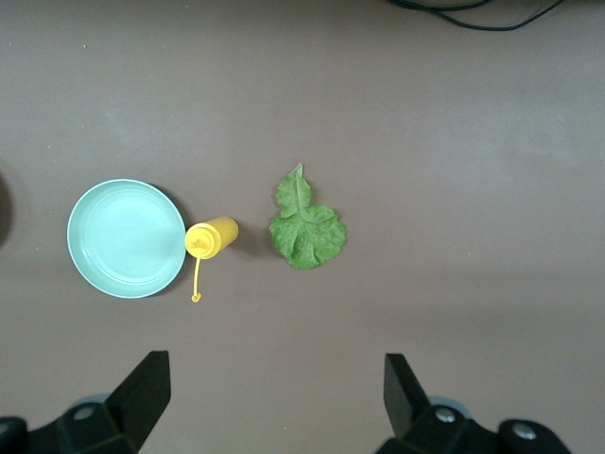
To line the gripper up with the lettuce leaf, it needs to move 2 centimetres to the right.
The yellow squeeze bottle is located 33 centimetres from the end effector's fingertips.
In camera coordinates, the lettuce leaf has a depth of 60 centimetres.
